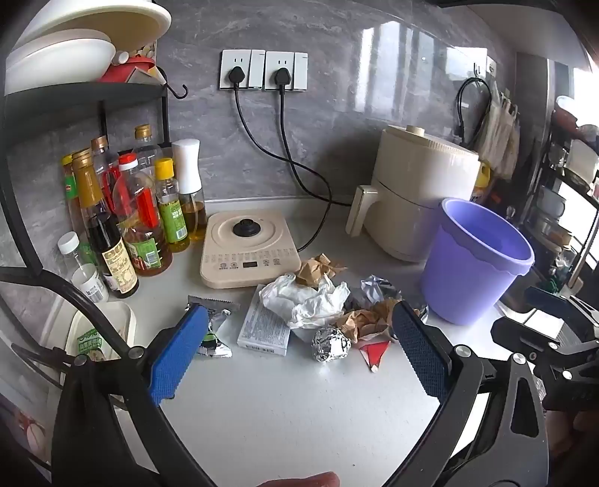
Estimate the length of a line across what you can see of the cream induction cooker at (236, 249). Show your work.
Real size ≈ 17.0 cm
Edges: (203, 252), (294, 244)
Size in the image = √((294 − 203)² + (252 − 244)²) = 91 px
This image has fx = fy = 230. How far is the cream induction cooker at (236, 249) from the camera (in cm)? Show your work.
Depth = focal length × real size ÷ size in the image = 230 × 17.0 ÷ 91 = 43.0 cm
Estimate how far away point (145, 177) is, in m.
0.303
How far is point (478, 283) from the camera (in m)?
0.252
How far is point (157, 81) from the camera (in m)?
0.260
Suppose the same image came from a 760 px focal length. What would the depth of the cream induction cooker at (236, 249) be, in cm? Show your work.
Depth = focal length × real size ÷ size in the image = 760 × 17.0 ÷ 91 = 142.0 cm
